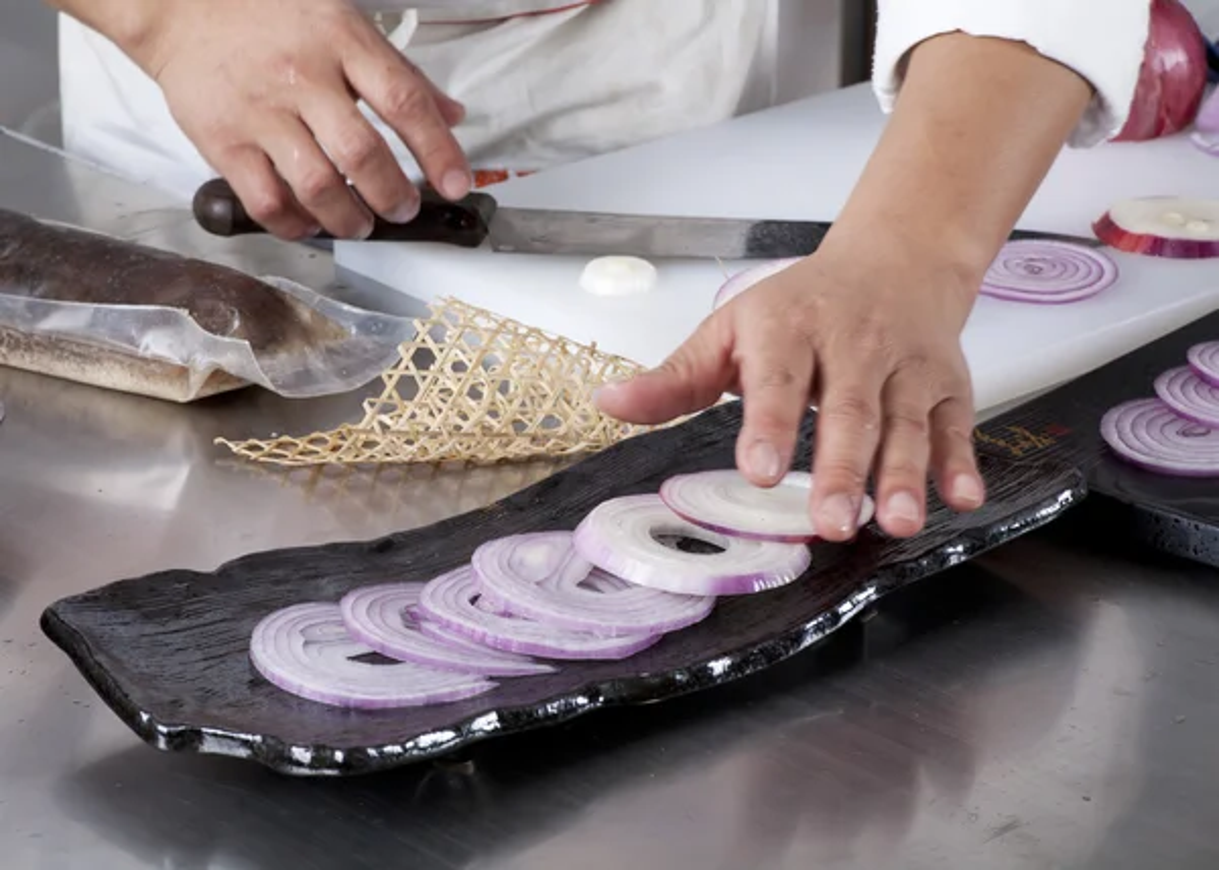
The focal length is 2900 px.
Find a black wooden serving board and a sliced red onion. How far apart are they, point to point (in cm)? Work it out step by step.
Black wooden serving board: at (254, 720), depth ≈ 85.7 cm
Sliced red onion: at (334, 667), depth ≈ 87.6 cm
Difference in the image plane ≈ 2.6 cm
Depth difference = 87.6 − 85.7 = 1.9 cm
Straight-line distance = √(difference in the image plane² + depth difference²) = √(2.6² + 1.9²) = 3.2 cm
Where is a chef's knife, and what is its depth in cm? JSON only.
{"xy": [567, 228], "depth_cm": 124.2}
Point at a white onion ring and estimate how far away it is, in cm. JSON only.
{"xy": [578, 590], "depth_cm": 92.0}
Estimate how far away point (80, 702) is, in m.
0.90
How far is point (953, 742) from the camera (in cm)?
88.7
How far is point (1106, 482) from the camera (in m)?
1.02
